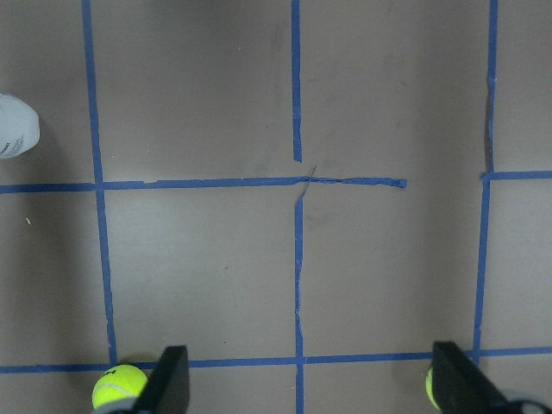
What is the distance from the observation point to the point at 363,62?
477 mm

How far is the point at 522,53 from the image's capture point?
48.0 cm

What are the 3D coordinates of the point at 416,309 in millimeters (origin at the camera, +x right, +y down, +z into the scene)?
(182, 132, 523)

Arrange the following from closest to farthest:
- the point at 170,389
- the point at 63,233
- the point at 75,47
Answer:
1. the point at 170,389
2. the point at 75,47
3. the point at 63,233

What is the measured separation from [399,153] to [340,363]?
0.285 metres

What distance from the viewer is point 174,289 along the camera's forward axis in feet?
1.670

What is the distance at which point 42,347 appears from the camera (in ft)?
1.688

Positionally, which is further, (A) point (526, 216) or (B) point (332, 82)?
(A) point (526, 216)

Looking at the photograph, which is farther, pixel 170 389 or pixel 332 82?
pixel 332 82

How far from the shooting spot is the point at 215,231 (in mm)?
500

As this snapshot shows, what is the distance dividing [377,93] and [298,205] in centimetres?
16.5

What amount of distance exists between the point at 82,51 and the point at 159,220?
0.216 metres

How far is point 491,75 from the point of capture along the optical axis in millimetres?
483

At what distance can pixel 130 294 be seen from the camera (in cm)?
50.8

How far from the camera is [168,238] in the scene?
49.9 centimetres

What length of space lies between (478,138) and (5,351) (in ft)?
2.159

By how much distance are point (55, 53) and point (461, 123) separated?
0.490m

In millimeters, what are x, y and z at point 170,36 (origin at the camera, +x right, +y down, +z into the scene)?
(-124, -200, 466)

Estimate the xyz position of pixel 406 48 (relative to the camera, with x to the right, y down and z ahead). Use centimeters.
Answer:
(15.4, -19.0, 47.6)

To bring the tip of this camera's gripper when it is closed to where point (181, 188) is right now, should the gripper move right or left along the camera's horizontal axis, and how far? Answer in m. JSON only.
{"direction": "left", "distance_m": 0.129}

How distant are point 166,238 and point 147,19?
259 millimetres

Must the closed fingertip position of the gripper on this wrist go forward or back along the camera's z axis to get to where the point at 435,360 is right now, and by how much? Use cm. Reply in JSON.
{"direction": "back", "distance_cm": 1.9}

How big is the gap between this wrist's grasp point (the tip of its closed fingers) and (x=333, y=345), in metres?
0.391

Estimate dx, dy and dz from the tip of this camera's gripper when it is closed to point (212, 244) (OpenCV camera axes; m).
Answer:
(-0.093, -0.013, 0.342)

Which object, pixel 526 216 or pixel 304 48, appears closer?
pixel 304 48

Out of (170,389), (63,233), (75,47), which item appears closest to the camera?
(170,389)

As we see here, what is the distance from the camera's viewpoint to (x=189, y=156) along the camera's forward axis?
48.6 centimetres
